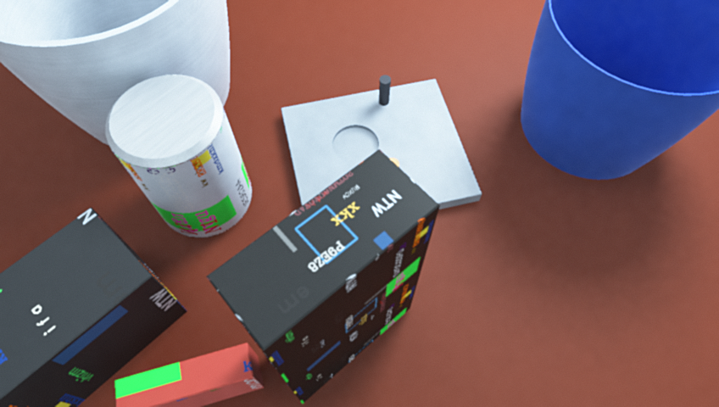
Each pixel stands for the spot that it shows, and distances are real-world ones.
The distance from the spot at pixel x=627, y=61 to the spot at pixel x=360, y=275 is 36.8 cm.
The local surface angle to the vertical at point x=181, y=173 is 0°.
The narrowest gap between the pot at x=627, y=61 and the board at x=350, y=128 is 5.8 cm.
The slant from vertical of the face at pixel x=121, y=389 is 90°.
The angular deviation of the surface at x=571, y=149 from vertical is 9°.
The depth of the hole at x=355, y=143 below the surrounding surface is 0.4 cm.
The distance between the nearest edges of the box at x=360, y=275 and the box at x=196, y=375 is 0.5 cm.
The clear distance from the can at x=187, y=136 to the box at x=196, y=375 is 10.0 cm.
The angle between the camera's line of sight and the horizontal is 62°.
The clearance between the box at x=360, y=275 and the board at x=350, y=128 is 3.7 cm.
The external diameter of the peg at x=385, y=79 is 1.0 cm.
